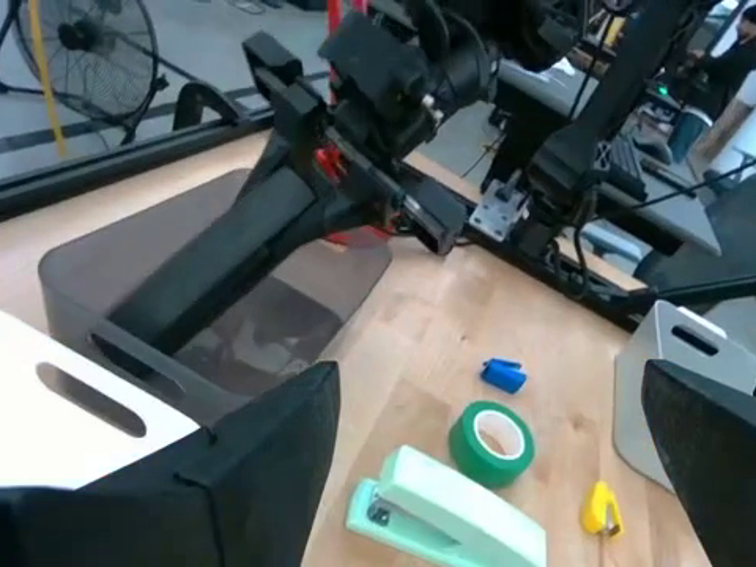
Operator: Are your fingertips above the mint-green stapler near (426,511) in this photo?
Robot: Yes.
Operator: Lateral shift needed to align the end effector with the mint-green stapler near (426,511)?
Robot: Maybe 1.9 cm to the left.
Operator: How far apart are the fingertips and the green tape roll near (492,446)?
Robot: About 28.4 cm straight-line.
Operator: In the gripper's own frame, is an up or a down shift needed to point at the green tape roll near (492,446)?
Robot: Go down.
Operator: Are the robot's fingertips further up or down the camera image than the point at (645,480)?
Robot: In the camera image, the robot's fingertips appear further up.
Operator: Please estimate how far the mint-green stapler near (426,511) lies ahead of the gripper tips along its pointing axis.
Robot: The mint-green stapler near (426,511): 12.7 cm.
